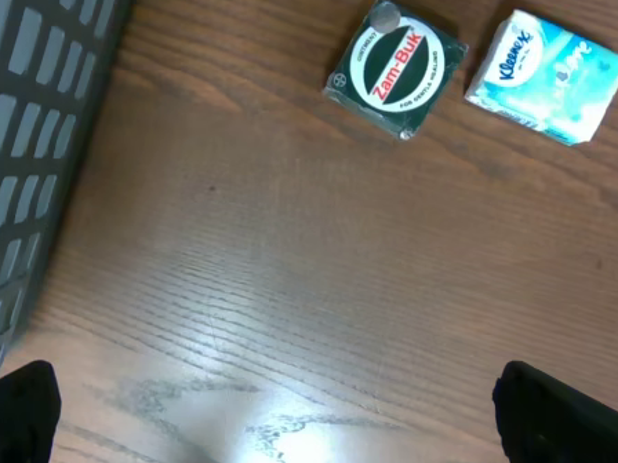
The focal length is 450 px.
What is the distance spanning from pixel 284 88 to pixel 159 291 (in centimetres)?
16.3

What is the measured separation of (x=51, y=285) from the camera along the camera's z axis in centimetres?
30.3

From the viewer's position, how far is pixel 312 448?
320mm

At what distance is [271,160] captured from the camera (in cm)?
29.9

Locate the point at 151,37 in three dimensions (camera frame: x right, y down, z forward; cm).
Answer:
(-10.5, -12.9, 28.9)

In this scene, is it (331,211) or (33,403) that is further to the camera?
(331,211)

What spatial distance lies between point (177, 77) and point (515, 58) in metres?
0.208

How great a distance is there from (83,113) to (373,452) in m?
0.298

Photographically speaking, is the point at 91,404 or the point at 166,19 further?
the point at 91,404

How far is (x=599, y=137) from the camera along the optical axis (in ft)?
0.996

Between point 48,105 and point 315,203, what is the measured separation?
0.167m

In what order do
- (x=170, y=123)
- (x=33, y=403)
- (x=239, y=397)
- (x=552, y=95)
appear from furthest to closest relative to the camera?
(x=239, y=397)
(x=170, y=123)
(x=552, y=95)
(x=33, y=403)

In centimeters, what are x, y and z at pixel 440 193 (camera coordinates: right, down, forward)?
(8.6, -2.5, 30.4)

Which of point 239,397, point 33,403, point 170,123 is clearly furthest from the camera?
point 239,397

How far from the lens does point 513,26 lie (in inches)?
10.54

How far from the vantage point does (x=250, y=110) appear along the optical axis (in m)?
0.295

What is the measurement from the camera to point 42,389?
0.087m

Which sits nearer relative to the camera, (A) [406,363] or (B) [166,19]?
(B) [166,19]

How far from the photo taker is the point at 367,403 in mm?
317

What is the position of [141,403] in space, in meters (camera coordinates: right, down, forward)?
(-0.121, 0.124, 0.314)

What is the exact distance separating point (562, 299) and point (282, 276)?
0.189m

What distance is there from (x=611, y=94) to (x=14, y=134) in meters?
0.319

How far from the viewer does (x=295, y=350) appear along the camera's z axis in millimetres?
312
